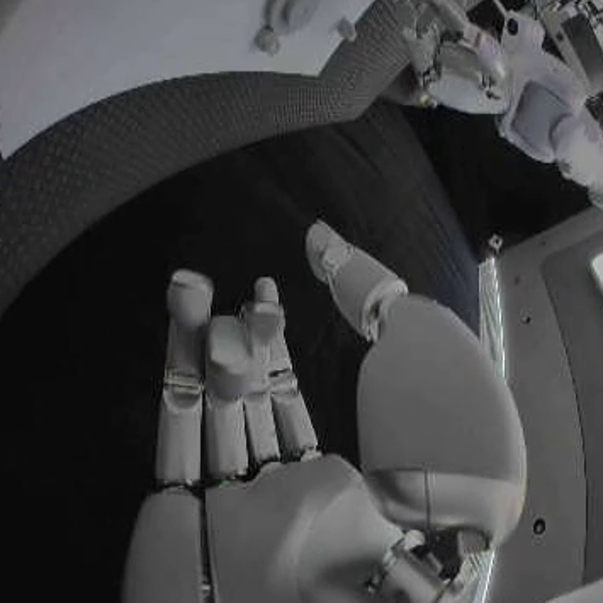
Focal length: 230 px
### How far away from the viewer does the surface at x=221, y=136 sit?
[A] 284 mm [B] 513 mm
[A] 284 mm

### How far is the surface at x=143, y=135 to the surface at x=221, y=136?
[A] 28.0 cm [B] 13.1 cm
[B] 13.1 cm

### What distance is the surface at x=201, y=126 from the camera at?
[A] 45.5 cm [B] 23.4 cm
[B] 23.4 cm

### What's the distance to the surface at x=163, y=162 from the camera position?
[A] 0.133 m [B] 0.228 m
[B] 0.228 m

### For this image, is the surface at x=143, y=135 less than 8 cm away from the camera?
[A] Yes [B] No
[B] No

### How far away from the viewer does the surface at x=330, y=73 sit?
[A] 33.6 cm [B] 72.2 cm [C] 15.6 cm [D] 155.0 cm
[A] 33.6 cm

